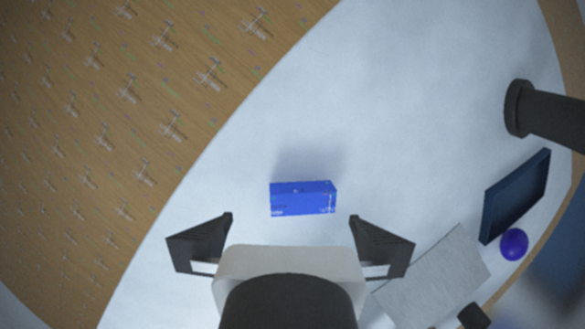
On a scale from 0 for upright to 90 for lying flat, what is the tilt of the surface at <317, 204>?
approximately 90 deg
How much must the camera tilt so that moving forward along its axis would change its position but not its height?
approximately 69 deg
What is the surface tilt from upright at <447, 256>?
approximately 57 deg
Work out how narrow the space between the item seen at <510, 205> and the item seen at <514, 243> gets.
approximately 16 mm
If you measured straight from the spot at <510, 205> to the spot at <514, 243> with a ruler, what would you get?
approximately 72 mm
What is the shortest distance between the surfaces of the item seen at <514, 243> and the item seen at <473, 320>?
approximately 181 mm
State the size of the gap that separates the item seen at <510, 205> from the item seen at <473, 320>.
approximately 255 mm
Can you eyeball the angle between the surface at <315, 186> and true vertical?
approximately 1 deg
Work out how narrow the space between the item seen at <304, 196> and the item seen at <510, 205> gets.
approximately 254 mm
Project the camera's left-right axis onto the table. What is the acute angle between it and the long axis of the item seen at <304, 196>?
approximately 0 deg
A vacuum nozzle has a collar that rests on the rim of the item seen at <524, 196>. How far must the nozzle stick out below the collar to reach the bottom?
approximately 18 mm
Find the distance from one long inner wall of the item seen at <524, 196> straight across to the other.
approximately 102 mm
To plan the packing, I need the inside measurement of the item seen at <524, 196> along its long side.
approximately 208 mm
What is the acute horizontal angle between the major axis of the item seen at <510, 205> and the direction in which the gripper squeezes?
approximately 21 deg
